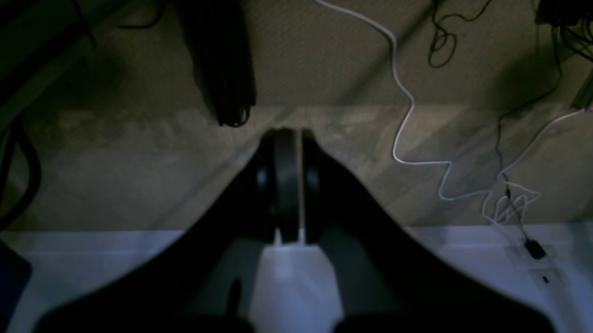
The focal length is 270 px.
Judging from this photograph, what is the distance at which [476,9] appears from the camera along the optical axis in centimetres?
58.3

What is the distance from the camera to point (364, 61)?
2.110ft

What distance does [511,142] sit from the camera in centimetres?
83.0

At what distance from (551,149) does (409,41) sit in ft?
2.101

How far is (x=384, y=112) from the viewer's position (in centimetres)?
73.5

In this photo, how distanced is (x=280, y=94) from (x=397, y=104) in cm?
31.3

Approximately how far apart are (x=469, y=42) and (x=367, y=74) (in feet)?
0.792

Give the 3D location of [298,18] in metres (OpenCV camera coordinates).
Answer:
(0.005, -0.311, 0.571)

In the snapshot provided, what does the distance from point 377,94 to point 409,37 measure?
143 millimetres

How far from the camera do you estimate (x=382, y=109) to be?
728 mm

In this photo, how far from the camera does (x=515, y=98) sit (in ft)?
2.396

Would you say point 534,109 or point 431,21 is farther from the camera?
point 534,109

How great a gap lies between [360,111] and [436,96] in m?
0.203

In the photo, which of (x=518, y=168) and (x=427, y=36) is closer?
(x=427, y=36)

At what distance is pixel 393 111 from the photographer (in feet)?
2.411

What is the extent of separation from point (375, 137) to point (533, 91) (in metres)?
0.430

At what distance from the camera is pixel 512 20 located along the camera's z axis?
602 mm

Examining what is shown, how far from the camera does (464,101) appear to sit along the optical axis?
727mm

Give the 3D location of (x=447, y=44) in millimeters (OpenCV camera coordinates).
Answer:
(351, -283, 628)

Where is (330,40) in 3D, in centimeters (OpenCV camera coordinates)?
(7.6, -28.0, 60.7)
